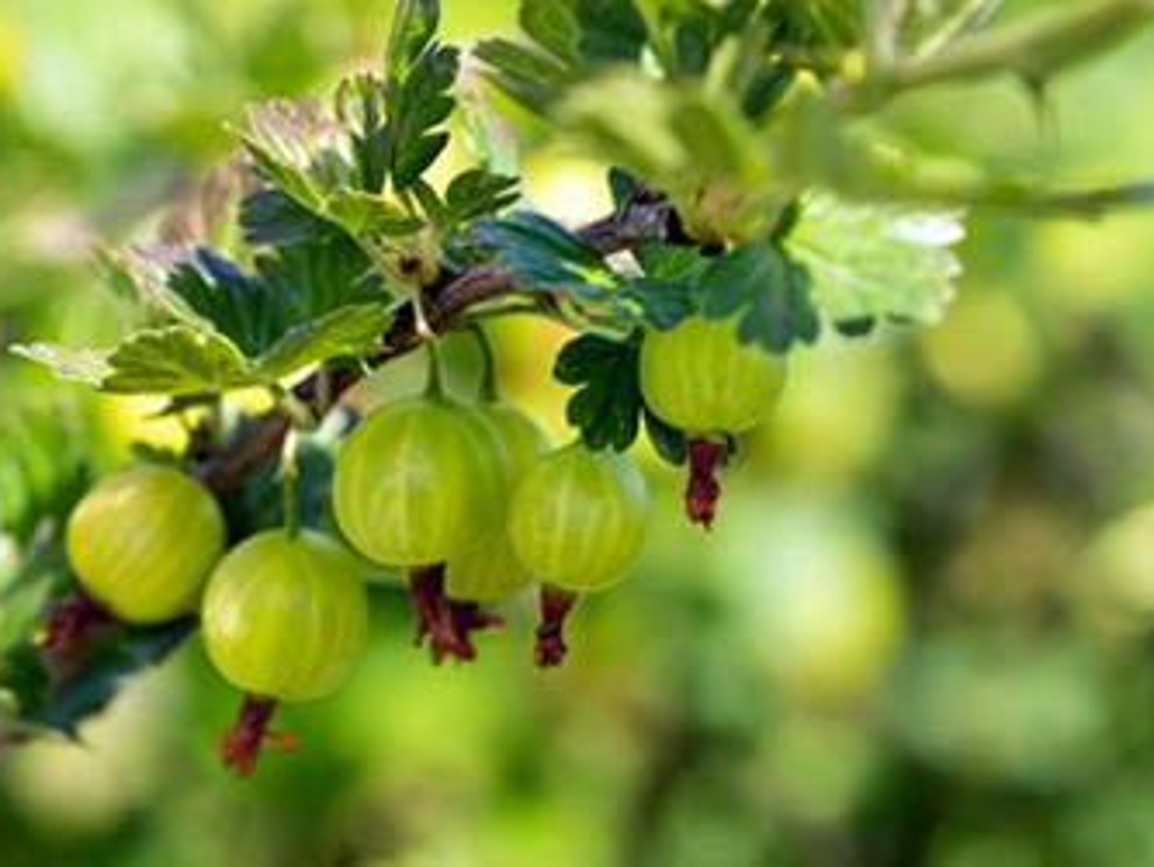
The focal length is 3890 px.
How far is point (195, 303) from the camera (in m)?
0.391
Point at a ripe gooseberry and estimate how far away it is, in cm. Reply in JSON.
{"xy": [282, 629], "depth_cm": 38.5}
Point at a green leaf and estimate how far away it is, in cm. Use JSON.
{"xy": [216, 355], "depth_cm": 37.1}
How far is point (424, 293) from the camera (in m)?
0.379
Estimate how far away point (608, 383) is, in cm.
37.6
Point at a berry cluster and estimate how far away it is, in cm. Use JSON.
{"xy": [414, 521], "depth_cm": 37.5}
